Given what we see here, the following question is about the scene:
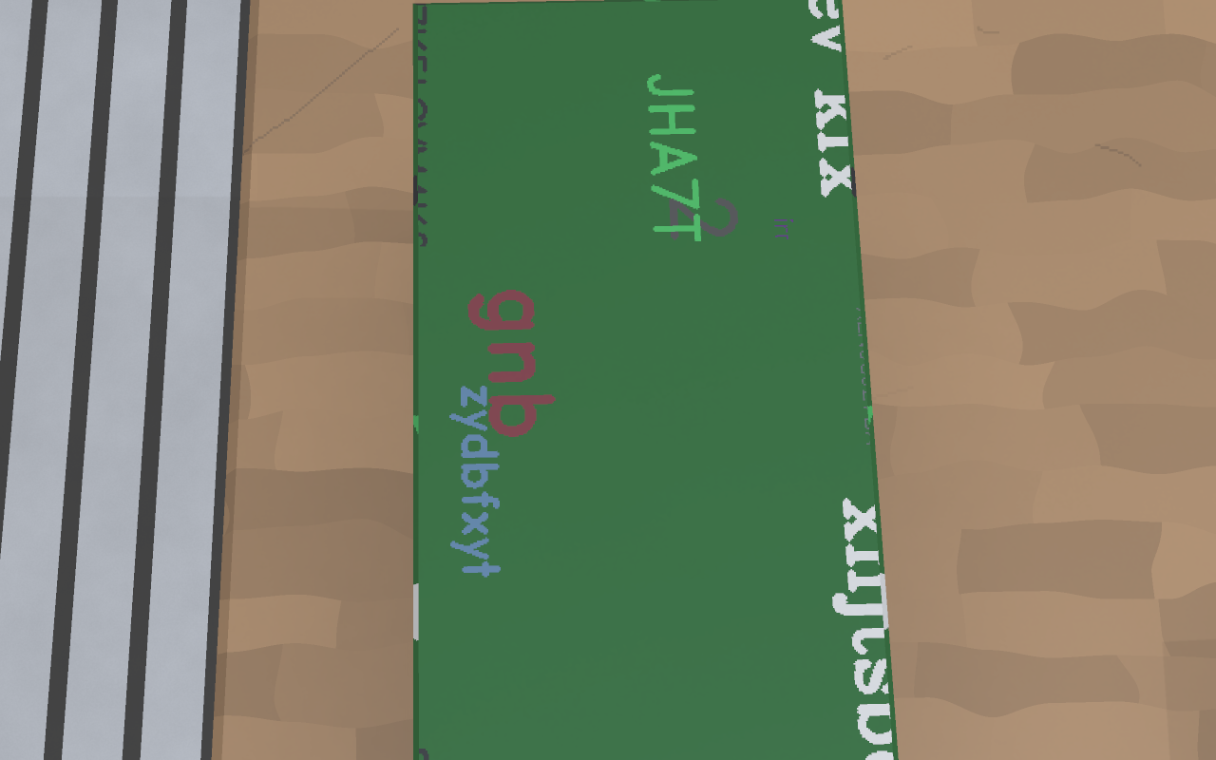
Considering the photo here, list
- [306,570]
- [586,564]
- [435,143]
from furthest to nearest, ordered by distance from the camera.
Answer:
[306,570], [435,143], [586,564]

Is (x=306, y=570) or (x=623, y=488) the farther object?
(x=306, y=570)

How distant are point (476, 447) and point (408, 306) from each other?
99mm

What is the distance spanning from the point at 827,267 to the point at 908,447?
3.24 inches

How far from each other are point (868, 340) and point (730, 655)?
117 mm

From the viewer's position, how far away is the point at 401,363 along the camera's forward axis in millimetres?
439

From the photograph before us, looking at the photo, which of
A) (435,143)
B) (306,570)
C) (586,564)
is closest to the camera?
(586,564)

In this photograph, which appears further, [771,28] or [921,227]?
[921,227]

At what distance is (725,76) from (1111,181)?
0.11 m

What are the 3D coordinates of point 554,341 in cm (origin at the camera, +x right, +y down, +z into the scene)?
(-0.8, -0.5, 35.5)

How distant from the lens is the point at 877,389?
0.44 meters

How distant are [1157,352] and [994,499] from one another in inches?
1.63

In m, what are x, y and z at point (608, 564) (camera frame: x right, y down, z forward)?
(0.000, 0.026, 0.343)

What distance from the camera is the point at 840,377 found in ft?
1.16

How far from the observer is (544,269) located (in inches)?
14.16

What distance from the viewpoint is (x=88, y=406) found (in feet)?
3.84

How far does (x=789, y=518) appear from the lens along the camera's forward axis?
0.35 m

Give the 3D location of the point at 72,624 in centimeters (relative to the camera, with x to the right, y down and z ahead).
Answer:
(-24.3, 11.1, 113.0)

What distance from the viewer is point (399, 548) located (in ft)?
1.40

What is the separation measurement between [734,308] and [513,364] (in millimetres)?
33

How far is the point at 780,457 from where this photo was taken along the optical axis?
349mm

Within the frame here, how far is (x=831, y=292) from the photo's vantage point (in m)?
0.36
